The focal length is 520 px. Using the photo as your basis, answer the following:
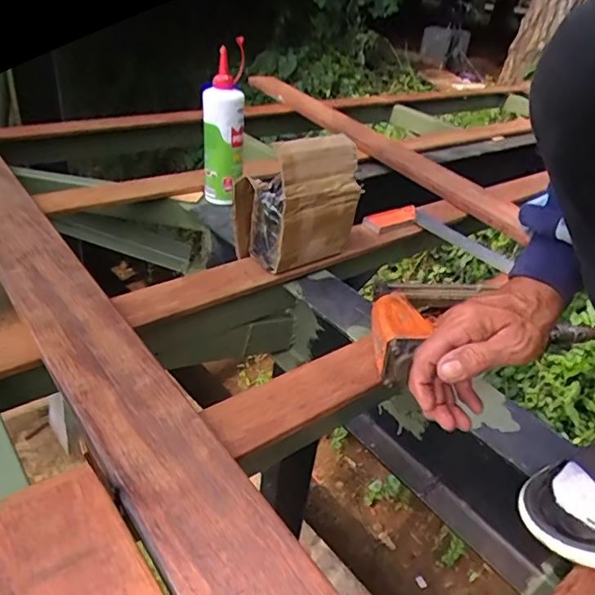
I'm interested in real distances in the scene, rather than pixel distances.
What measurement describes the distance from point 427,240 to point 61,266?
23.35 inches

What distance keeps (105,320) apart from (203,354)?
0.556ft

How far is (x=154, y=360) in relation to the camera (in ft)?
1.687

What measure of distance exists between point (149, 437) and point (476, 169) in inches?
44.21

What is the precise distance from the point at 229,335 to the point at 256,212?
0.553 ft

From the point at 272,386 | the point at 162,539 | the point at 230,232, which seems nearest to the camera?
the point at 162,539

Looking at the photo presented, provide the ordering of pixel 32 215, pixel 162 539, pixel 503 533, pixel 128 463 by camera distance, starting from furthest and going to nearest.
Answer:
pixel 32 215 → pixel 503 533 → pixel 128 463 → pixel 162 539

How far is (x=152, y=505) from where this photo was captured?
14.91 inches

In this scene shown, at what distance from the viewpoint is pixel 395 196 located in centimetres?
111.0

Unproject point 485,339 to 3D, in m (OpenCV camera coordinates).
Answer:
(0.135, 0.030, 0.374)

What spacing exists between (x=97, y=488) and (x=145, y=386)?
4.24 inches

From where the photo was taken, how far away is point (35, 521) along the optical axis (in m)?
0.362

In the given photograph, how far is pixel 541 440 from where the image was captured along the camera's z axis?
1.728 feet

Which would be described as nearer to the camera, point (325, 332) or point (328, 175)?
point (328, 175)

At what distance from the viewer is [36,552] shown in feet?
1.127

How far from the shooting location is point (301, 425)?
1.611 feet

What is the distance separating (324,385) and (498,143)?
3.575ft

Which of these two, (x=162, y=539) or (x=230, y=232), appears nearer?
(x=162, y=539)

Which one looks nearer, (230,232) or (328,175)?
(328,175)

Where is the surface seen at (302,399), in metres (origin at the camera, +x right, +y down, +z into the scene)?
(0.005, 0.100, 0.513)

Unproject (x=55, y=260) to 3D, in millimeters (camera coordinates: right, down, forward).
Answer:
(-295, -45, 634)

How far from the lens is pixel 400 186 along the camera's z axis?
112.2cm

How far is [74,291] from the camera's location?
590 mm
